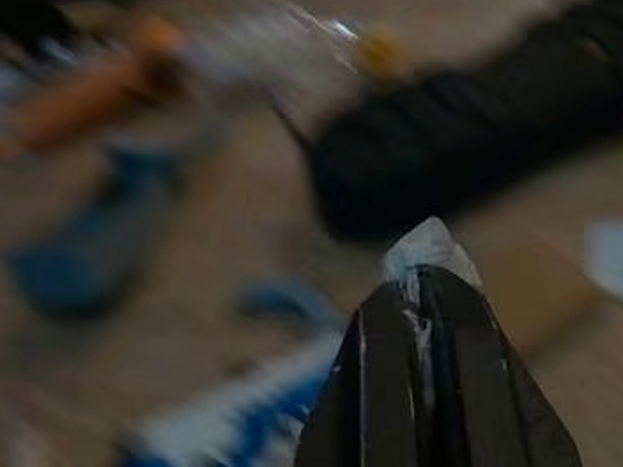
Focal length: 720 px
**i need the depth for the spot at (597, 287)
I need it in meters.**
0.222m.

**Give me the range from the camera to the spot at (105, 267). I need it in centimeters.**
30.5cm.

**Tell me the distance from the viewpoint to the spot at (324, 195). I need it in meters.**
0.260m.

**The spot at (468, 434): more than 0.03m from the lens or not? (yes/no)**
Yes.

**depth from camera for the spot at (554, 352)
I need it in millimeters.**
212mm.

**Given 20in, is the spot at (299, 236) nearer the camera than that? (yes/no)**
Yes.

